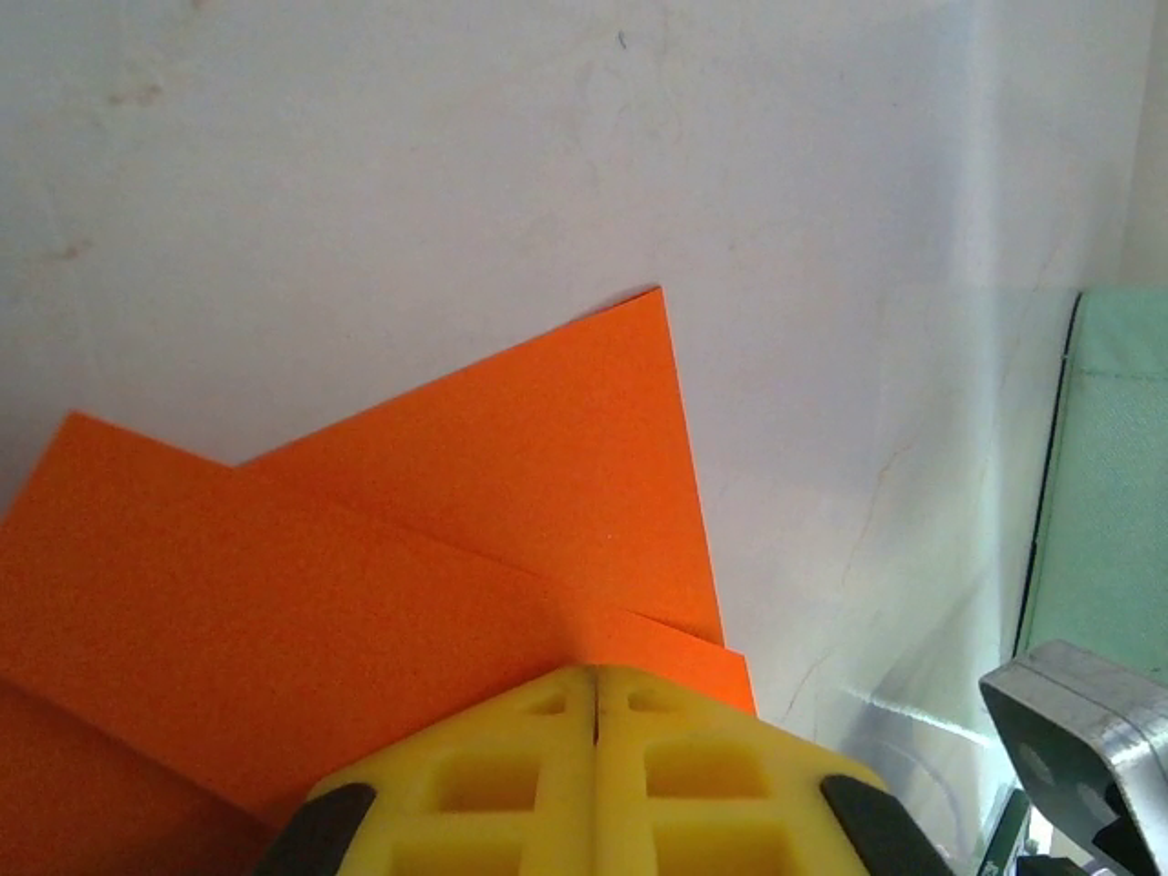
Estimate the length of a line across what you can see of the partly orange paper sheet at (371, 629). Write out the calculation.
True span ≈ 2.3 cm
Endpoints: (320, 774), (406, 532)
Apparent span = √((406 − 320)² + (774 − 532)²) = 257 px
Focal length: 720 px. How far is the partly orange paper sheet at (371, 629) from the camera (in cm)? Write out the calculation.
Distance = focal length × true span / apparent span = 720 × 2.3 / 257 = 6.4 cm
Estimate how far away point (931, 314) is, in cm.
18.8
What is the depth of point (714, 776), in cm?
7.2
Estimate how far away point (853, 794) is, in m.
0.062
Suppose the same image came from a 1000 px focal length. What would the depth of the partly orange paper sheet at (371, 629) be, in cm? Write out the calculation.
Distance = focal length × true span / apparent span = 1000 × 2.3 / 257 = 8.9 cm
